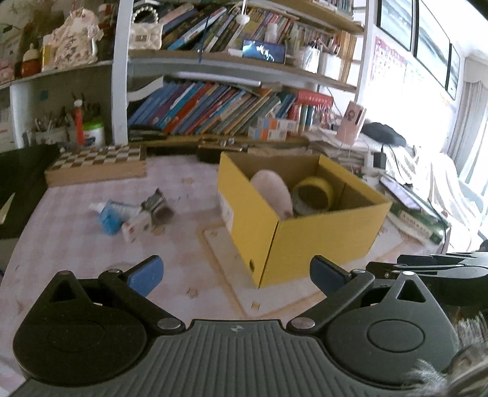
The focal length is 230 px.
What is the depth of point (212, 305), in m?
0.269
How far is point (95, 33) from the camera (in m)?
0.399
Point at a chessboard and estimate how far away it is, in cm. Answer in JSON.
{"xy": [90, 164], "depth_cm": 47.4}
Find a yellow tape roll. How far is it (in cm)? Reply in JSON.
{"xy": [312, 196], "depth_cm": 46.5}
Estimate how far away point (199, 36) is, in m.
0.599
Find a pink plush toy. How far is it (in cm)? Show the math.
Location: (268, 183)
Endpoints: (258, 171), (292, 212)
Apparent size = √((292 - 258)² + (212 - 171)²) = 53 px
Physical size ≈ 9.6 cm
Depth = focal length × physical size / apparent size = 230 × 9.6 / 53 = 41.7 cm
